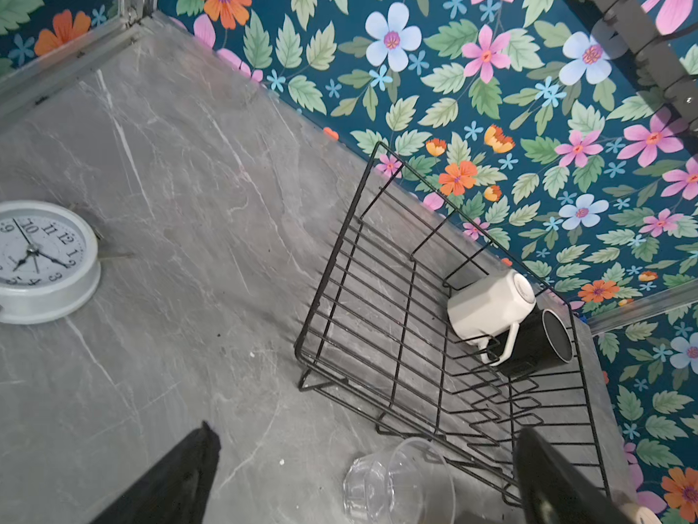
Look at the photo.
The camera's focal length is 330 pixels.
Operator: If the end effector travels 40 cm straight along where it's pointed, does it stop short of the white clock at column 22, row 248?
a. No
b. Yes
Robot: a. No
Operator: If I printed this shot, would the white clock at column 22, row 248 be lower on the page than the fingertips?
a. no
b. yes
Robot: a. no
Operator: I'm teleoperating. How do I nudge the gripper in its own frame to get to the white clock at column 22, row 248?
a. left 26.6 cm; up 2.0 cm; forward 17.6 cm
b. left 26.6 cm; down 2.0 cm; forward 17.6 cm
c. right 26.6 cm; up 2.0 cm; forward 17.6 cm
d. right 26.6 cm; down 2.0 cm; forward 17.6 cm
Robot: b. left 26.6 cm; down 2.0 cm; forward 17.6 cm
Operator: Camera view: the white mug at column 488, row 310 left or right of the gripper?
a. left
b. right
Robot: b. right
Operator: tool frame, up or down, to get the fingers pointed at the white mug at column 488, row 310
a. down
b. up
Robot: a. down
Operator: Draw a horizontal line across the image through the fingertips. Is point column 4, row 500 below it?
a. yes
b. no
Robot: a. yes
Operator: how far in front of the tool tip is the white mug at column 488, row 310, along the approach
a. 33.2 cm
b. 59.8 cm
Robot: a. 33.2 cm
